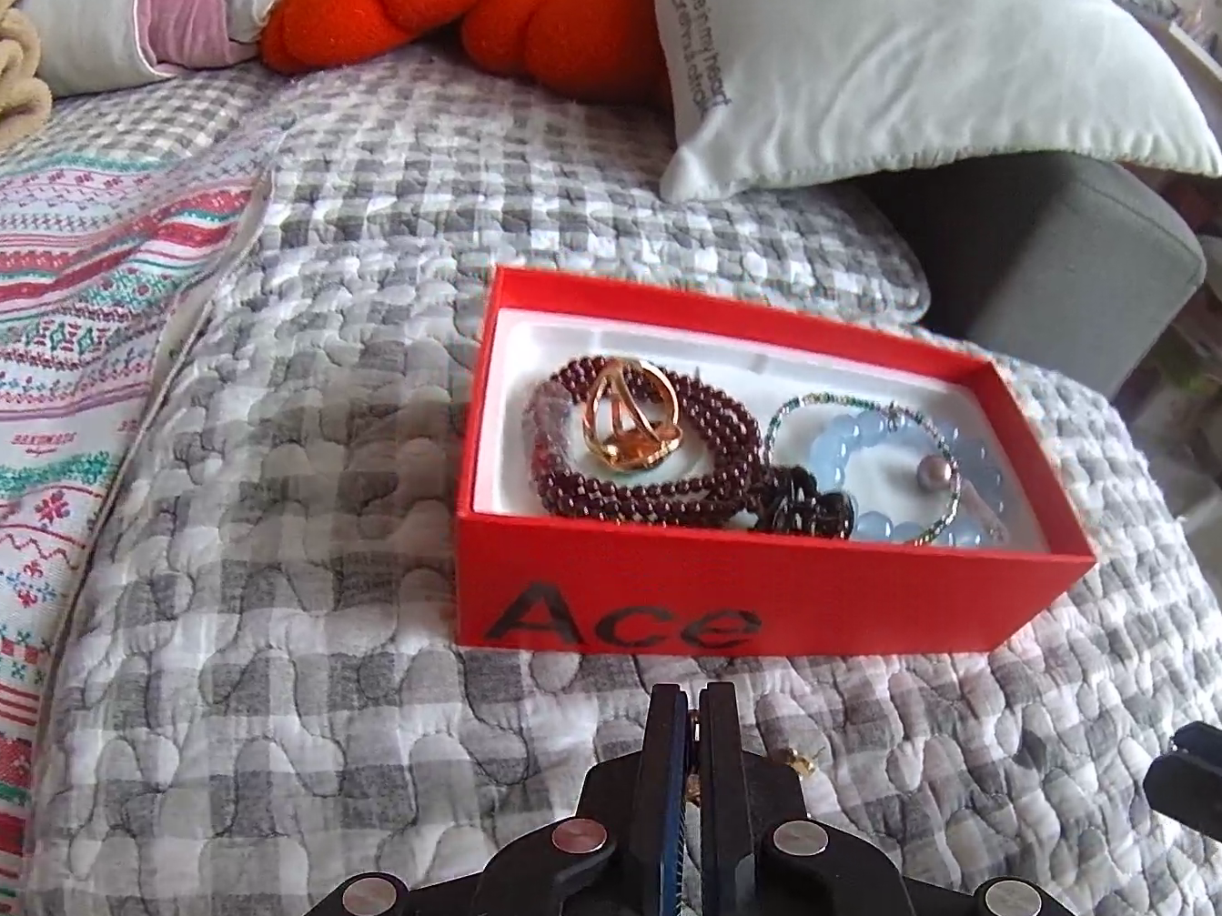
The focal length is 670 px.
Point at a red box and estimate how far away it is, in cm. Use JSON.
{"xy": [542, 582], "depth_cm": 14.9}
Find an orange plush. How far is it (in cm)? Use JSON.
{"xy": [572, 28], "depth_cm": 43.5}
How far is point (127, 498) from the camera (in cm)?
16.4
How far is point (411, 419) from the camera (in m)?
0.209
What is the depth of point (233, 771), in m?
0.125
